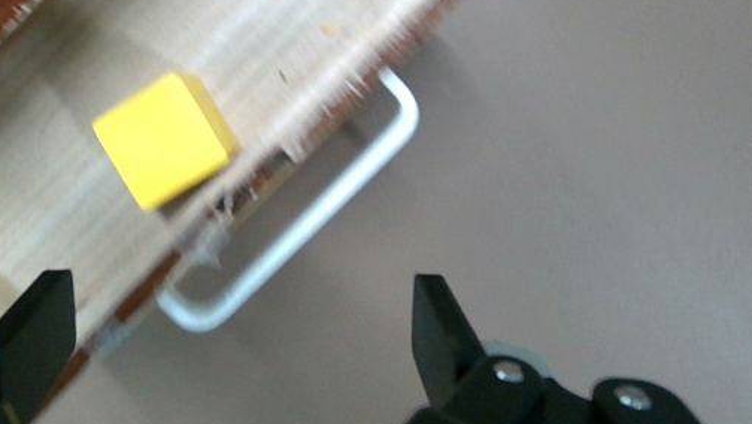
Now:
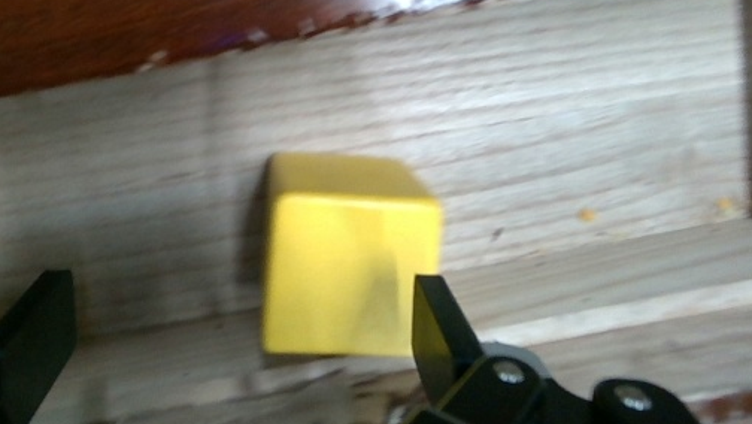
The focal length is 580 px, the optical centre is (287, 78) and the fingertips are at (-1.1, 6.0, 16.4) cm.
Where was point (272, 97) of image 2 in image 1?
[101, 88]
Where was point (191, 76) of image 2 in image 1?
[53, 107]
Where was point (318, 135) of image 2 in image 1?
[140, 90]
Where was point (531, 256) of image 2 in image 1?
[313, 75]
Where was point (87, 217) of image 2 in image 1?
[52, 223]
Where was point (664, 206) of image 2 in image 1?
out of view
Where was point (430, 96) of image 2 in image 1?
[184, 26]
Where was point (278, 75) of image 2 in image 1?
[96, 74]
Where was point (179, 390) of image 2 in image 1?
[144, 256]
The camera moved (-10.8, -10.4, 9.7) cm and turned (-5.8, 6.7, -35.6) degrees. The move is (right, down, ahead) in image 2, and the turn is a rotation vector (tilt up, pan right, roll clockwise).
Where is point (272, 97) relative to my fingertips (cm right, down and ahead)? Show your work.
In image 1: (101, 88)
Lens distortion: small
Without the rotation = (101, 88) rotated by (5.8, -6.7, 35.6) degrees = (74, -106)
Disparity in y = -106 - 97 = -203 px
Pixels from centre = -106 - 78 = -184 px
Depth = (focal length * move down - pixels from centre * move ahead) / disparity = (580 * (-10.4) - (-184) * 9.7) / (-203) = (-6032 - (-1784.8)) / (-203) = -4247.2 / (-203) = 20.9 cm
Right of the camera = (x - centre x) * depth / focal length = (272 - 287) * 20.9 / 580 = -0.5 cm
Down from the camera = (y - centre y) * depth / focal length = (97 - 78) * 20.9 / 580 = 0.7 cm
From the fingertips = (right, down, depth) - fingertips = (-0.5, 0.7, 20.9) - (-1.1, 6.0, 16.4) = (0.6, -5.3, 4.5) cm
Between the fingers? no
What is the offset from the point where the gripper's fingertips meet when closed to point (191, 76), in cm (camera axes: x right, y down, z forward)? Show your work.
In image 1: (53, 107)
Lens distortion: small
Without the rotation = (53, 107) rotated by (5.8, -6.7, 35.6) degrees = (18, -121)
Disparity in y = -121 - 76 = -197 px
Pixels from centre = -121 - 78 = -199 px
Depth = (focal length * move down - pixels from centre * move ahead) / disparity = (580 * (-10.4) - (-199) * 9.7) / (-197) = (-6032 - (-1930.3)) / (-197) = -4101.7 / (-197) = 20.8 cm
Right of the camera = (x - centre x) * depth / focal length = (191 - 287) * 20.8 / 580 = -3.4 cm
Down from the camera = (y - centre y) * depth / focal length = (76 - 78) * 20.8 / 580 = -0.1 cm
From the fingertips = (right, down, depth) - fingertips = (-3.4, -0.1, 20.8) - (-1.1, 6.0, 16.4) = (-2.3, -6.1, 4.4) cm
Between the fingers? no
